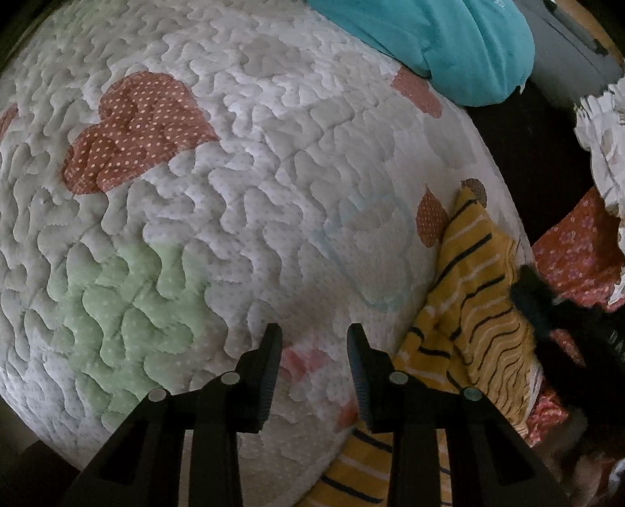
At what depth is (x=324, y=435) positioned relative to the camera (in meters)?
0.127

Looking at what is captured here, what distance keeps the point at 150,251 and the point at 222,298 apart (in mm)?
43

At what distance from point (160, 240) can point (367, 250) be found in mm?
130

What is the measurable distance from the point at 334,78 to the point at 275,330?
209mm

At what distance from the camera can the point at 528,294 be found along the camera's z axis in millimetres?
115

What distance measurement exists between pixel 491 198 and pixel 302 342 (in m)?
0.353

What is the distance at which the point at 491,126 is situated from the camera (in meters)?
0.343

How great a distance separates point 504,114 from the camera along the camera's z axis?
30.9 centimetres

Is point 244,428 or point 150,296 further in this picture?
point 150,296

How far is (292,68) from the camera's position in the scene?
0.162m

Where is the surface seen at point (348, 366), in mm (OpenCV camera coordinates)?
(23, 71, 145)

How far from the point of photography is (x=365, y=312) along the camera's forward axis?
16.0 cm

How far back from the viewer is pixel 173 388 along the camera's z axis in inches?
3.68

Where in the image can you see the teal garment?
[430, 38]

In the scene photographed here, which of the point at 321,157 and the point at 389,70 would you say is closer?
the point at 321,157

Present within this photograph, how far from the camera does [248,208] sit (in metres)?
0.132

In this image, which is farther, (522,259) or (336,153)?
(522,259)

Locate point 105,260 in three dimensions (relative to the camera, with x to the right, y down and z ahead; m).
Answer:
(-0.098, 0.002, 0.088)
